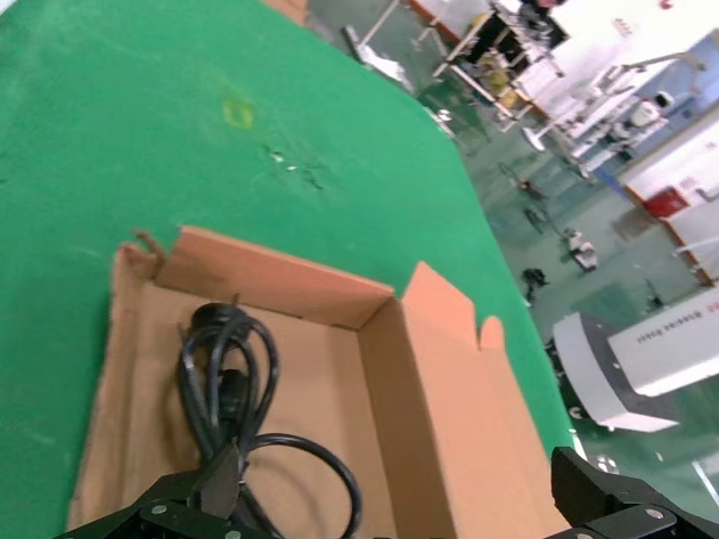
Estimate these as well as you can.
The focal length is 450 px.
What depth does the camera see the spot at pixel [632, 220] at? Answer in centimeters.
585 centimeters.

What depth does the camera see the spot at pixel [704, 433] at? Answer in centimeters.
320 centimeters.

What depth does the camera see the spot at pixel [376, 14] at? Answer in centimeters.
405 centimeters.

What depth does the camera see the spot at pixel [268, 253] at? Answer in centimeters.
30 centimeters.

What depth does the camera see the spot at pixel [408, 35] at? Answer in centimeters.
434 centimeters.

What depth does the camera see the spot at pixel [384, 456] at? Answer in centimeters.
33 centimeters.

